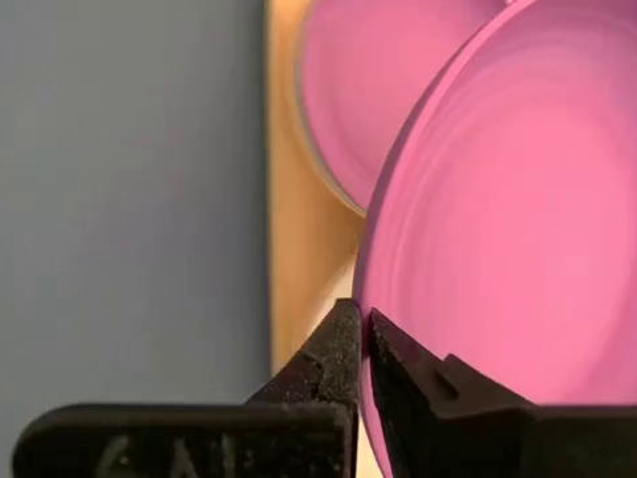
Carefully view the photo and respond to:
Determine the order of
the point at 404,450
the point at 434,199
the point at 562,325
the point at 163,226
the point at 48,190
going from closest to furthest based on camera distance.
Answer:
the point at 404,450
the point at 434,199
the point at 562,325
the point at 48,190
the point at 163,226

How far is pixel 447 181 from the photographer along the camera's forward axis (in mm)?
130

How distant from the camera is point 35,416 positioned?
286 millimetres

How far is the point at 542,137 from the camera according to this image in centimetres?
14.0

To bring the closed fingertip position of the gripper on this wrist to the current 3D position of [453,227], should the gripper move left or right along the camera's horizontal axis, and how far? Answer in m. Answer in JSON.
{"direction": "right", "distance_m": 0.033}

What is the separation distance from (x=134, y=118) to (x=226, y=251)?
0.373 ft

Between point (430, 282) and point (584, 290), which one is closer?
point (430, 282)

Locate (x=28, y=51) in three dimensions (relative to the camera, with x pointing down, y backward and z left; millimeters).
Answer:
(-116, -260, 179)

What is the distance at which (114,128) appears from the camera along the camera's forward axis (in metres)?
0.286

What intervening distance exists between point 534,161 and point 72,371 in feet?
1.012

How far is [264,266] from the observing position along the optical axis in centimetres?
34.5

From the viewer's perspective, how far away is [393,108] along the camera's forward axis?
0.946 feet

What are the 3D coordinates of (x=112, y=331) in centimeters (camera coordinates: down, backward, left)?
(6.5, -30.1, 14.7)

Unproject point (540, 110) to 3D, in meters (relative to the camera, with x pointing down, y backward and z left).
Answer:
(-0.041, -0.138, -0.071)

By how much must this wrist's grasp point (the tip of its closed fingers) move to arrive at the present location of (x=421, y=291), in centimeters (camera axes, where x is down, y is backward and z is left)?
(-0.3, -2.4, -2.2)

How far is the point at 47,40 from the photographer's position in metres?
0.264

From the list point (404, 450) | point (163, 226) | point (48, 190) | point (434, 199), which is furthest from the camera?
point (163, 226)

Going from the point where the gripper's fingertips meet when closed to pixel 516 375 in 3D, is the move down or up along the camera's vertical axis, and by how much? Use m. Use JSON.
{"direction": "down", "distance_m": 0.029}

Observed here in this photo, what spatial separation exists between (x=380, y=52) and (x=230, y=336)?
23.6cm

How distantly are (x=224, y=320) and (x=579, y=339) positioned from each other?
0.248 m

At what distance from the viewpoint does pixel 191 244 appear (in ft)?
1.042

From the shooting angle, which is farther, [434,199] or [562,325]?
[562,325]

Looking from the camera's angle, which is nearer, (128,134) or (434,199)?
(434,199)

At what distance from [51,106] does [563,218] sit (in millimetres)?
292

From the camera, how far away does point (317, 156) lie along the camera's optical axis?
0.277 m

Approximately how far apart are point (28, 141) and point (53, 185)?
0.098ft

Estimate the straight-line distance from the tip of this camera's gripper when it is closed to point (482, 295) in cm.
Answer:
5.5
